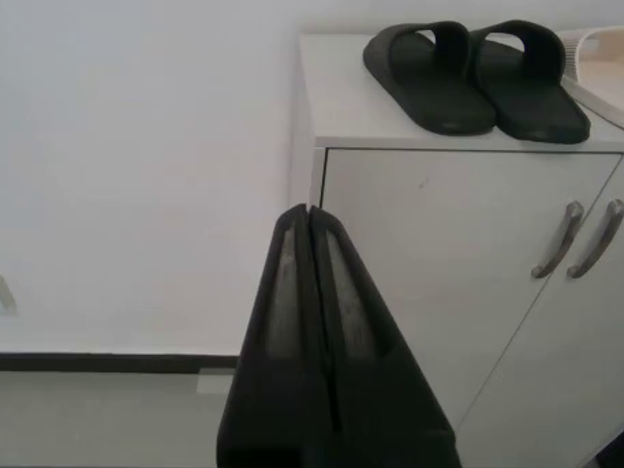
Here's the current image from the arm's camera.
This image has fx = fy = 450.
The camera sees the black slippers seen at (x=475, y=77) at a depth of sixteen inches.
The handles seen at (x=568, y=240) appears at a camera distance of seventeen inches.
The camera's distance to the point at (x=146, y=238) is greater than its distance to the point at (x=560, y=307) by nine inches.
